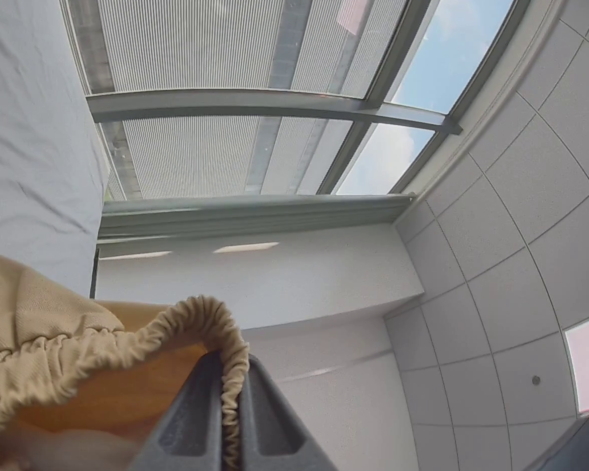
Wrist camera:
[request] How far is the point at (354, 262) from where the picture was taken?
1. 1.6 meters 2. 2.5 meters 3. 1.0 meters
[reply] 2.
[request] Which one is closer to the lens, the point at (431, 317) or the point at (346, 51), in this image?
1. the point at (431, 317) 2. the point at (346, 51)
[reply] 2.
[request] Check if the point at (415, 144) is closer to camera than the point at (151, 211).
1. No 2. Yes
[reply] 1.
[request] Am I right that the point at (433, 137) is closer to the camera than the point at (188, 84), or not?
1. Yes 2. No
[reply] 2.
